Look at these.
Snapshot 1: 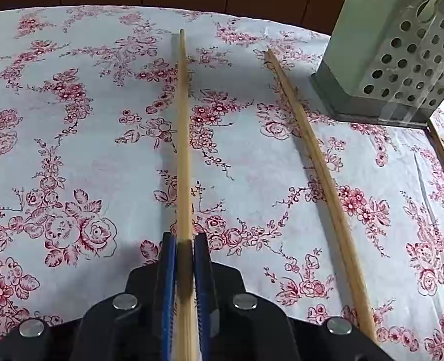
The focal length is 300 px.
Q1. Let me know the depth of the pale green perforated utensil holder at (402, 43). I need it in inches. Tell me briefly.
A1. Maybe 6.5 in.

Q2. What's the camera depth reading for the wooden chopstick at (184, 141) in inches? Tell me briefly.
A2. 6.6 in, roughly.

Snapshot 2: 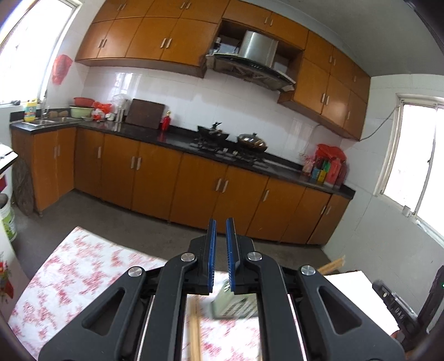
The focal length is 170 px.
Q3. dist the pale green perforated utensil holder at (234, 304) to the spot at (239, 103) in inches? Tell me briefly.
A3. Approximately 73.4 in.

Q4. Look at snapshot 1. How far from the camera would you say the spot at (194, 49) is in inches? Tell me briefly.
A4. 9.1 in or so.

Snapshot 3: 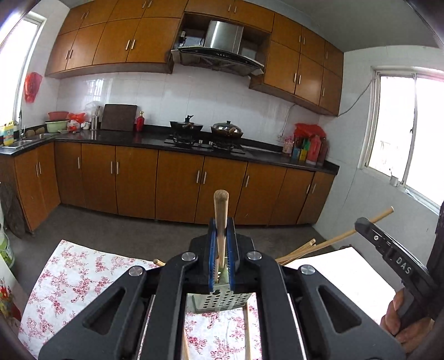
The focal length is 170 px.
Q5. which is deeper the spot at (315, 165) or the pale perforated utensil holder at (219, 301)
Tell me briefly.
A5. The spot at (315, 165), by depth.

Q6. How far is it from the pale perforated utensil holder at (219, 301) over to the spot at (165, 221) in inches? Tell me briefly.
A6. About 56.3 in apart.

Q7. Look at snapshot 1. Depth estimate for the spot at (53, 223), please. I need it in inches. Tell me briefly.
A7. Roughly 4.8 in.

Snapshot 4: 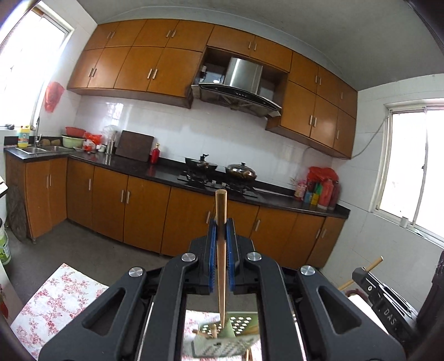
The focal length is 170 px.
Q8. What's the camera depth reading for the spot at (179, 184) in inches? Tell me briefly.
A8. About 52.3 in.

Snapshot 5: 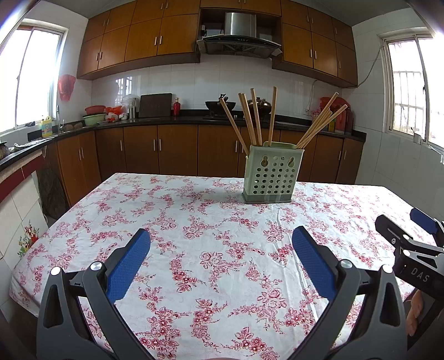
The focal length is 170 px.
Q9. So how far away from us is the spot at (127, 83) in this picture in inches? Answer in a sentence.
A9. It's roughly 68.9 in from the lens.

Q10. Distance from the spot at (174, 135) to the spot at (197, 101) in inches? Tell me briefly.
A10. Roughly 27.1 in.

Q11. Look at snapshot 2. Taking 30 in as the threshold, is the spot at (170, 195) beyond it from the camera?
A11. Yes.

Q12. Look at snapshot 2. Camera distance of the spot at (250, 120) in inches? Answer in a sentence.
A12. The depth is 72.5 in.

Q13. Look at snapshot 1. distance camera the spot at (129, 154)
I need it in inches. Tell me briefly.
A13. Approximately 6.2 in.

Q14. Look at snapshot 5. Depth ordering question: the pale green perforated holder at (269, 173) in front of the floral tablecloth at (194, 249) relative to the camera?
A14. No.

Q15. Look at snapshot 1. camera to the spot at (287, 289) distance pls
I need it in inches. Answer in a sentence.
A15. The camera is 5.1 in from the spot at (287, 289).

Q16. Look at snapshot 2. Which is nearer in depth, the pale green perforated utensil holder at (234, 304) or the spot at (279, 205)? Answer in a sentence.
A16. The pale green perforated utensil holder at (234, 304) is closest.

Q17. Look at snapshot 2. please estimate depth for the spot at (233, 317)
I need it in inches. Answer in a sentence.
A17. I'd say 11.9 in.

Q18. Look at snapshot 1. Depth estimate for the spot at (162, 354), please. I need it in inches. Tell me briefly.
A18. Roughly 2.5 in from the viewpoint.

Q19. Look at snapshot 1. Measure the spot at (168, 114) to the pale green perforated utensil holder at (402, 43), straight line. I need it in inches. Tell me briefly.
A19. 6.6 in or so.

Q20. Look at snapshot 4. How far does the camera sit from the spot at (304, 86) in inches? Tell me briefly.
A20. Somewhere near 58.9 in.

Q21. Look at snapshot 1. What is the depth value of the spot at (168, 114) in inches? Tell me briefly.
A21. Close to 7.1 in.

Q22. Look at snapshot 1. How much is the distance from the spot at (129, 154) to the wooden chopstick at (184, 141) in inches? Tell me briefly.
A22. Best guess: 1.2 in.

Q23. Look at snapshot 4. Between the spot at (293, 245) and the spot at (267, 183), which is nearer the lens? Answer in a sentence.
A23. The spot at (293, 245) is closer.

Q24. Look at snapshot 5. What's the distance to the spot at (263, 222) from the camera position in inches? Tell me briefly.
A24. 13.4 in from the camera.

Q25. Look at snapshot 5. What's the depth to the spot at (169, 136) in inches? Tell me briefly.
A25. Roughly 58.2 in.

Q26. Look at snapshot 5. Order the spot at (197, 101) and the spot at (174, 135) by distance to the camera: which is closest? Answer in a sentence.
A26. I'd say the spot at (174, 135).

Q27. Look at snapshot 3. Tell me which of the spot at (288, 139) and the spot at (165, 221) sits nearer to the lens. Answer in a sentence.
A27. The nearer one is the spot at (165, 221).

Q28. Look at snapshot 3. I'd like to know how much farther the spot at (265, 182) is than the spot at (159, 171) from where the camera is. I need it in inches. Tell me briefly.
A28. by 9.1 in

